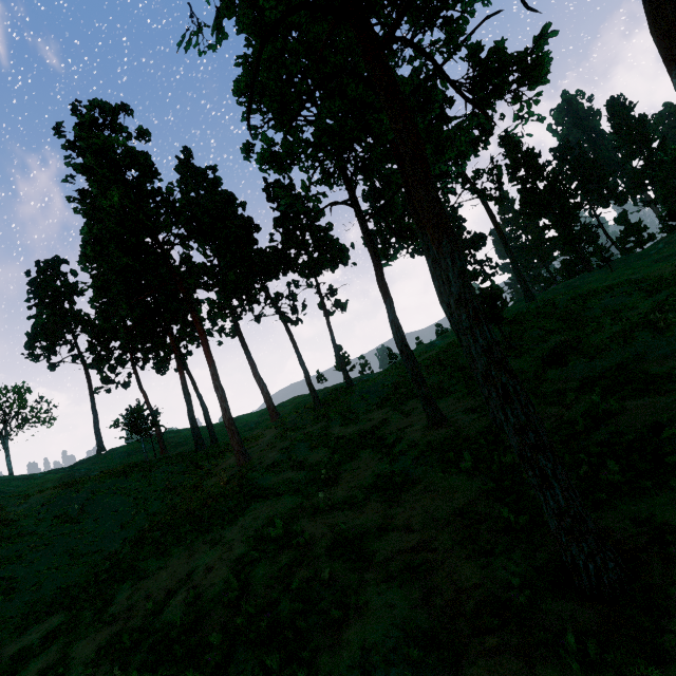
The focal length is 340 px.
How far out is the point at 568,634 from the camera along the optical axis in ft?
15.0

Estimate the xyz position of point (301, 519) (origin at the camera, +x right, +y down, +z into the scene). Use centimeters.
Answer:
(-134, 667, 1245)

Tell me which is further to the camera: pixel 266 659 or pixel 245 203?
pixel 245 203

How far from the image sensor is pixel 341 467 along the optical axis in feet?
54.6

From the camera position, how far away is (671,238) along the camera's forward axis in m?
42.4

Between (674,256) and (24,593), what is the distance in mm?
54739

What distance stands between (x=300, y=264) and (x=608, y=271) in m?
35.1

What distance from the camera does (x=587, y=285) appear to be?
37.1 meters

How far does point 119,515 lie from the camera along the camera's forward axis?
2228 cm

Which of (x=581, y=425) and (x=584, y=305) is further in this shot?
(x=584, y=305)

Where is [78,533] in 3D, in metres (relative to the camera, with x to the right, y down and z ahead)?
(-16.28, 12.30, 21.22)

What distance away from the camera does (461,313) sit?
19.9 feet

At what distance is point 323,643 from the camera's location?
6074 mm

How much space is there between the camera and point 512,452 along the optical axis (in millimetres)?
10094

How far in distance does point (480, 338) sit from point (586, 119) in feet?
337

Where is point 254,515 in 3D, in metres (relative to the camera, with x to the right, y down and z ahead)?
(-3.64, 7.71, 14.63)

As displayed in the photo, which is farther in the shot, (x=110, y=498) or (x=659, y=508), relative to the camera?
(x=110, y=498)

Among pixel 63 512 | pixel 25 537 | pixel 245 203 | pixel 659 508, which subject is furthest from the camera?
pixel 245 203

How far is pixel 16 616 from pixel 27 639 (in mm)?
3471

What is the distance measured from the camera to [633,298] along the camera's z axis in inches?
954

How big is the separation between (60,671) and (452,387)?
812 inches

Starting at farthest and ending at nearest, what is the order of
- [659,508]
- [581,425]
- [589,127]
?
[589,127]
[581,425]
[659,508]

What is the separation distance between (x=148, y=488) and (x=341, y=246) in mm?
27017
